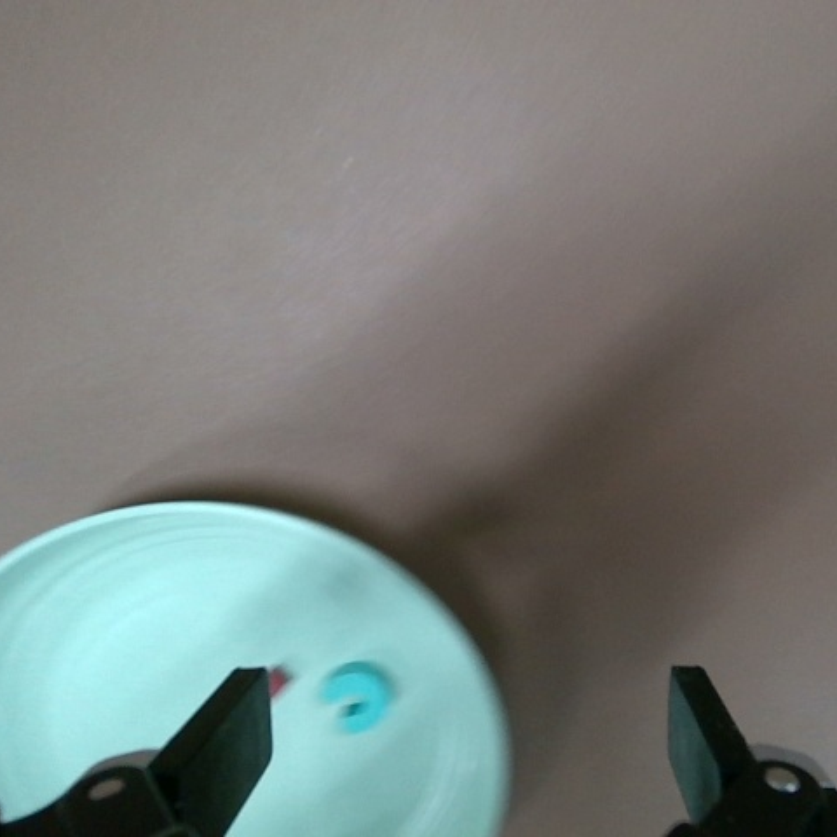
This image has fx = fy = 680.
Could you work out how far sideways the hand needs to shift to line up with the green plate @ 100,632, in meters? No need to be exact. Number only. Count right as positive. -> -0.13
Along the direction of approach, how far does the green plate @ 100,632 lie ahead of the tips, in meters? No need to be exact. Number only. -> 0.07
